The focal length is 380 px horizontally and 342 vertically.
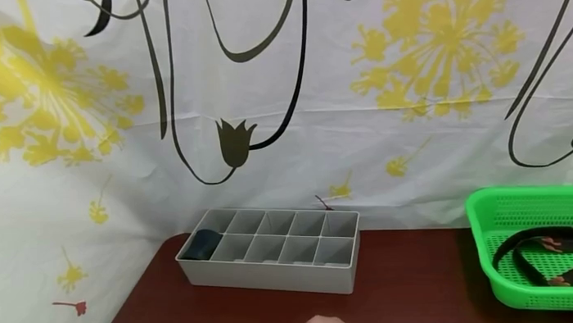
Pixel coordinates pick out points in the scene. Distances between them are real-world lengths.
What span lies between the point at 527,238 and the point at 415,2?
0.485 m

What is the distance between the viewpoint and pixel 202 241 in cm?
70.1

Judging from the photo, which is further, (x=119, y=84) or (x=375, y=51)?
(x=119, y=84)

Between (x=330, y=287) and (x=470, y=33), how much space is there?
0.474 m

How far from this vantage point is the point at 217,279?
67.1cm

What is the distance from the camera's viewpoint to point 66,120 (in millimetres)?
582

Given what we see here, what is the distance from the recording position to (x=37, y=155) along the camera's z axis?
0.588 m

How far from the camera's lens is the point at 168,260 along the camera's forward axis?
778mm

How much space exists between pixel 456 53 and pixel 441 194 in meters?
0.284

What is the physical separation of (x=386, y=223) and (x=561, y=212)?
330 millimetres

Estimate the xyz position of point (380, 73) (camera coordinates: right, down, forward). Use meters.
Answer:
(0.139, -0.144, 0.575)

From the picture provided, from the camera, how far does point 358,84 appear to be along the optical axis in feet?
1.937

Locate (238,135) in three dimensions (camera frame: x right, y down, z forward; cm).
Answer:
(-7.8, -4.6, 66.8)

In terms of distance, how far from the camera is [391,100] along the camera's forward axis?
0.594m

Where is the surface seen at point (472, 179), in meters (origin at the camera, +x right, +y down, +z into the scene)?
(0.339, 0.034, 0.668)

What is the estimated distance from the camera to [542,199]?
665mm

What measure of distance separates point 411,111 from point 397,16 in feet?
0.510

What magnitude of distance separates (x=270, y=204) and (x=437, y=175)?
321 millimetres

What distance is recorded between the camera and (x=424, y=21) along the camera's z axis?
52.0 centimetres
